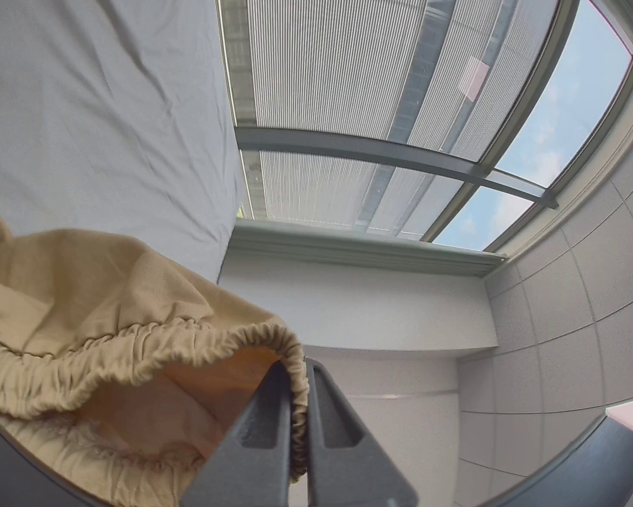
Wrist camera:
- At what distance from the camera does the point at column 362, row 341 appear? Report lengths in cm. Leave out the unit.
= 185
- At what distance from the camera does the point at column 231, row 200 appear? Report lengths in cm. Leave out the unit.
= 122
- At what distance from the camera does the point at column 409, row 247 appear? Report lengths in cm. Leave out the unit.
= 187
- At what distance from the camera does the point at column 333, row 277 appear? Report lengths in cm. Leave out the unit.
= 208
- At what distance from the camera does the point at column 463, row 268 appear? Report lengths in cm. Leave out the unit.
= 215
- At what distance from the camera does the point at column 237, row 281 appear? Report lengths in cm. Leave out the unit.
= 193
